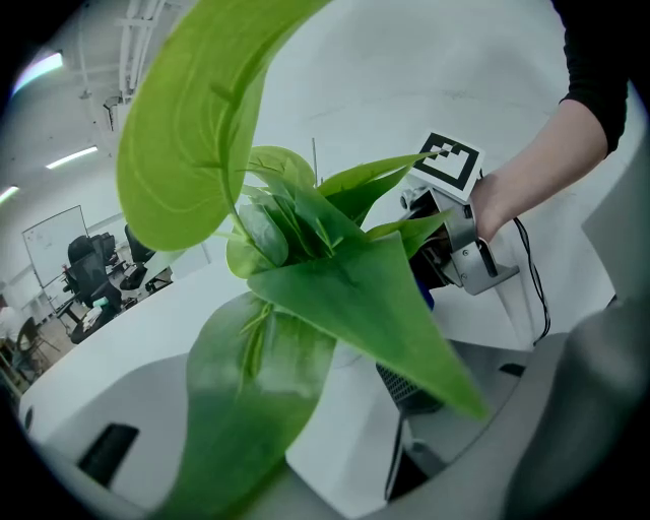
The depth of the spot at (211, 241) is 88 centimetres.
